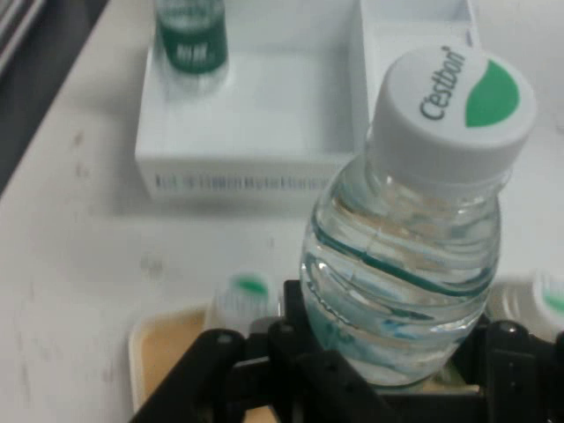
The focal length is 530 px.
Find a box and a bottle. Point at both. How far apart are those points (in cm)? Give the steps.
Box: pixel (267, 138), depth ≈ 51.4 cm
Bottle: pixel (190, 25), depth ≈ 47.0 cm
Gap across the image ≈ 11.3 cm
Depth gap = 51.4 − 47.0 = 4.4 cm
Straight-line distance = √(gap across the image² + depth gap²) = √(11.3² + 4.4²) = 12.1 cm
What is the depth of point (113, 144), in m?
0.498
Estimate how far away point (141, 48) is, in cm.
55.8
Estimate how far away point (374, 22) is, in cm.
52.2
